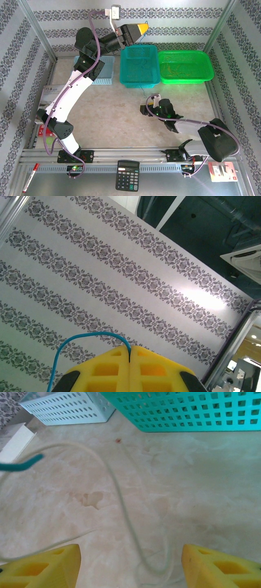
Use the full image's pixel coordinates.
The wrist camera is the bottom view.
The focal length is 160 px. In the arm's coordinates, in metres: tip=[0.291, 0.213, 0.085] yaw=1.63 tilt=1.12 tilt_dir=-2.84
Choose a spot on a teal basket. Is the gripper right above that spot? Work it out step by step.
Teal basket: at (195, 412)
Spot straight below the gripper: (166, 570)
Error right in the image ≈ 0.066 m
Error up in the image ≈ 0.143 m
Image right, in the arm's axes = (cos(yaw), sin(yaw)) = (cos(1.63), sin(1.63)) = (-0.059, 0.998)
Image up, in the arm's axes = (-sin(yaw), cos(yaw)) = (-0.998, -0.059)
Move = error right · image right + error up · image up = 0.066 · (-0.059, 0.998) + 0.143 · (-0.998, -0.059) = (-0.147, 0.057) m
Target = tip + move = (0.291, 0.213) + (-0.147, 0.057) = (0.144, 0.270) m
Length of the move = √((-0.147)² + 0.057²) = 0.158 m
Lined up (within 0.02 m)? 0.158 ≥ 0.02, so no
